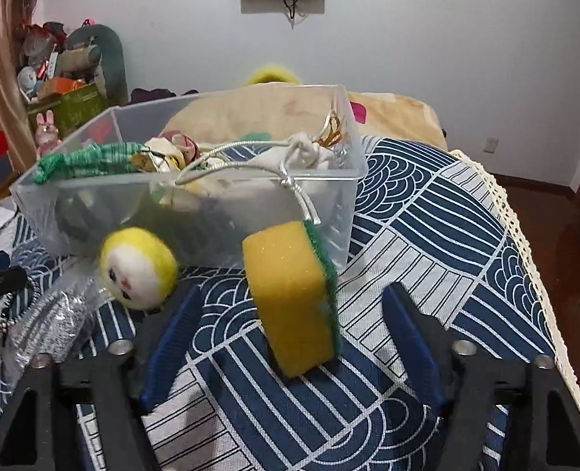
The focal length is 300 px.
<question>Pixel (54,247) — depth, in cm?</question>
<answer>Looks like 20.2 cm.</answer>
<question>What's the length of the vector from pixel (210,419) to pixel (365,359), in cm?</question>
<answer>7.9 cm</answer>
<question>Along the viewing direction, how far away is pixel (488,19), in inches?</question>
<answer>Maybe 38.7 in.</answer>
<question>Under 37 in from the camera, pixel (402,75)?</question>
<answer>No.</answer>
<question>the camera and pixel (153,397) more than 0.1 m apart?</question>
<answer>No.</answer>
